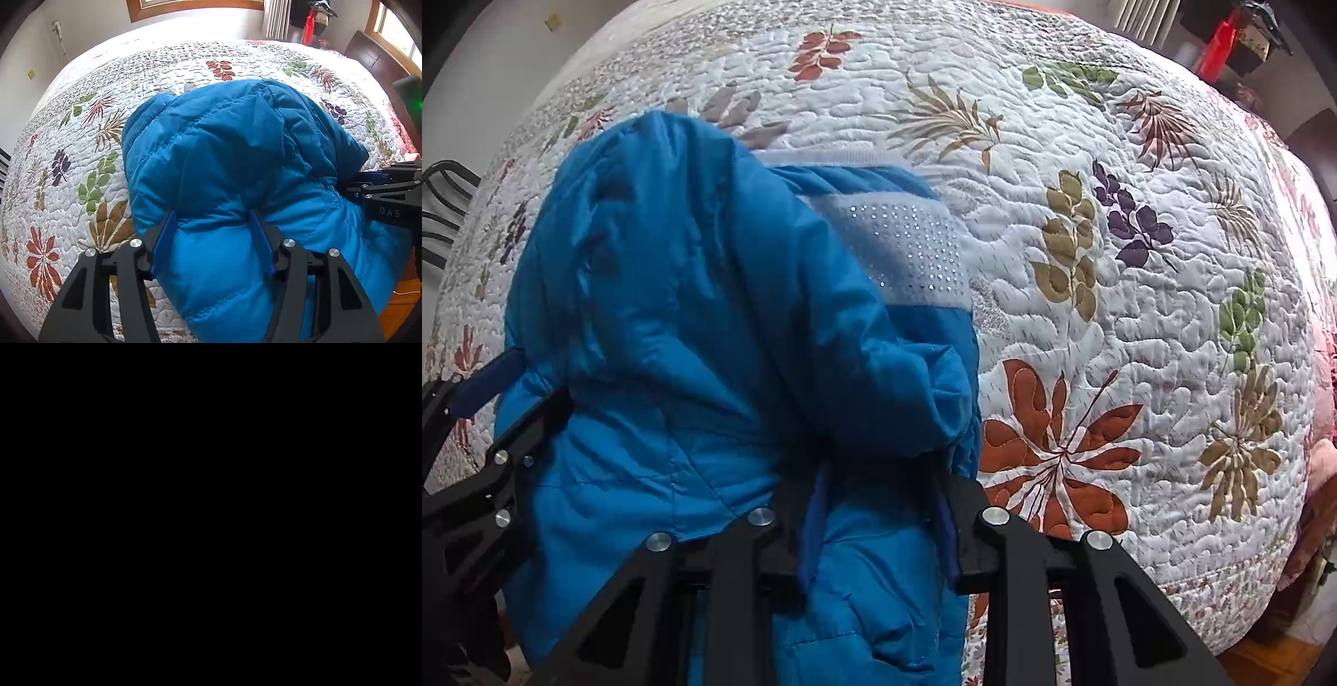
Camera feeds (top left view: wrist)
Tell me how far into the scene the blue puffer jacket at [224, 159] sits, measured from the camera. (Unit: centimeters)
11.2 cm.
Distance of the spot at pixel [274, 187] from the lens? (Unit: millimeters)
114 mm.
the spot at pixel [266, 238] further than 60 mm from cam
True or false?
True.
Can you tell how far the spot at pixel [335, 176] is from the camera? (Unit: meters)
0.121 m.
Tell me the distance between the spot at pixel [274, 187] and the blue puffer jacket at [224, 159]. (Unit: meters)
0.043 m.
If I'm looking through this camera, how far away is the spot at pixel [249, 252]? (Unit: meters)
0.096 m.
